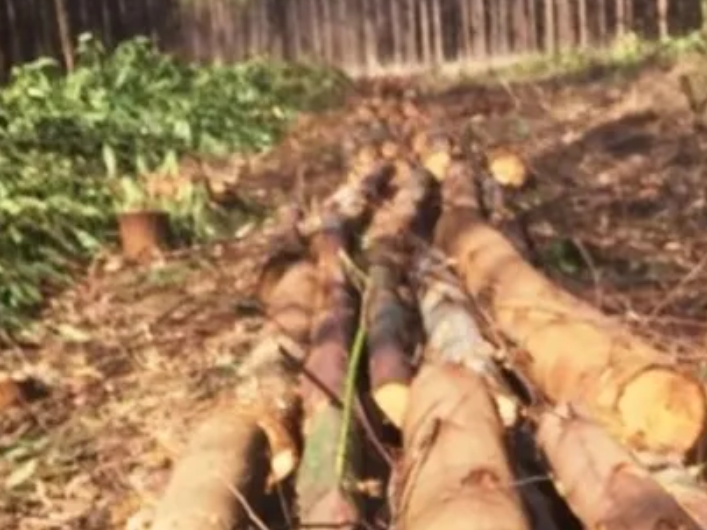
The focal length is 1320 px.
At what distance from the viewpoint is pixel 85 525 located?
289 cm

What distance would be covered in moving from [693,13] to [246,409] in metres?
18.4

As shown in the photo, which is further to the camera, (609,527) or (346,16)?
(346,16)

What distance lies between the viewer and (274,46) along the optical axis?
21001 millimetres

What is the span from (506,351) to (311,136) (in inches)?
287

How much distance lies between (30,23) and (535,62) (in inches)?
379

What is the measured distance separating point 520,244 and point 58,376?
1758mm

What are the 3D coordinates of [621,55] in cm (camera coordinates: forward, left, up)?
(1803, -369, 288)

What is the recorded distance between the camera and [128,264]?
226 inches

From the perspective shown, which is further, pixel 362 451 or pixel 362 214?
pixel 362 214

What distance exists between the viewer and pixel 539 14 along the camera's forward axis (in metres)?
25.8

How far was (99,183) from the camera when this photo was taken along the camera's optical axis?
6945mm

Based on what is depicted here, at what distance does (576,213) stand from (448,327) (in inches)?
107

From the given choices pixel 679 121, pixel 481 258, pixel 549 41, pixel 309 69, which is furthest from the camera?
pixel 549 41

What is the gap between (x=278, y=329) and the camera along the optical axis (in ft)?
12.6

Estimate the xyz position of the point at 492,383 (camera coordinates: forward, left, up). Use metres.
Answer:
(3.03, -0.32, -0.27)

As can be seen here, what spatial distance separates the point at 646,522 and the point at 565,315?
1.22 meters

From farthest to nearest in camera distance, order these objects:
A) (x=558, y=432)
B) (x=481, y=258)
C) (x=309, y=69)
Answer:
1. (x=309, y=69)
2. (x=481, y=258)
3. (x=558, y=432)

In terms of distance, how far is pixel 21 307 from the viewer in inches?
191

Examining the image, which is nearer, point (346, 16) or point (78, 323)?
point (78, 323)

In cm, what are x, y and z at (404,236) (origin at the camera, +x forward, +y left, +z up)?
(512, -20, 11)

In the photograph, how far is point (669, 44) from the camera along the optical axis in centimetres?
1757

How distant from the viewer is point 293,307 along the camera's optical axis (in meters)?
4.19
